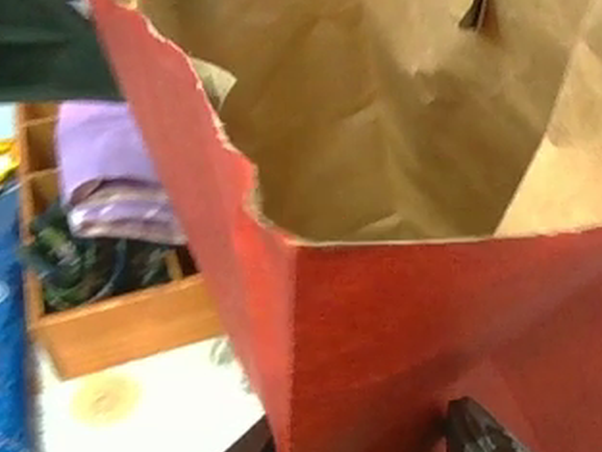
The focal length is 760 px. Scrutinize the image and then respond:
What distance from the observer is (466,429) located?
116mm

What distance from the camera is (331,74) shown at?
374 mm

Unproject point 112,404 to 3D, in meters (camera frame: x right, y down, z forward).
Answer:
(-0.113, 0.108, 0.457)

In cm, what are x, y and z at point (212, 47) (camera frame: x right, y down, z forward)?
(-3.8, -7.8, 35.3)

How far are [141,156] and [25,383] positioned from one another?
15.5 centimetres

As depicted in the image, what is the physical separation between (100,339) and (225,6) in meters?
0.22

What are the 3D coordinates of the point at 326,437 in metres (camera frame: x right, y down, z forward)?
(0.004, 0.032, 0.112)

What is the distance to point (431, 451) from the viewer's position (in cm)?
13.7

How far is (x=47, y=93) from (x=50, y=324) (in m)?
0.19

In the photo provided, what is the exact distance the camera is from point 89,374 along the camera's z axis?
0.48 metres

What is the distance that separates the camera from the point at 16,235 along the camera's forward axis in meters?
0.57

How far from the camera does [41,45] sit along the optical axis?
294 millimetres

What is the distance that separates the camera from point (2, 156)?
0.68 m

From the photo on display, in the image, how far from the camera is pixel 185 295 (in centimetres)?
46.8

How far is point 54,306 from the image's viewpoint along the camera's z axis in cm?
47.0
